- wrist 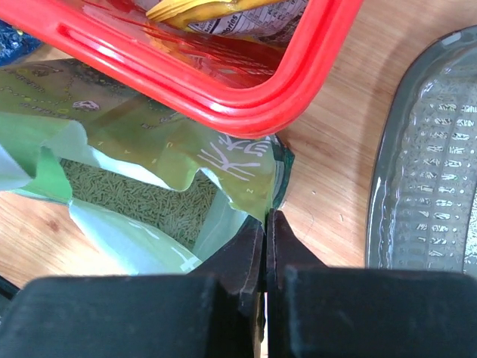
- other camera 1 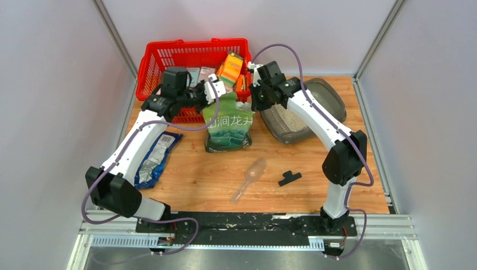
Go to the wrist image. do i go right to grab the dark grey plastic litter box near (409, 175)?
Yes.

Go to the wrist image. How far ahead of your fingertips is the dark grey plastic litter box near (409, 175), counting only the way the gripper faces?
I'd say 7.7cm.

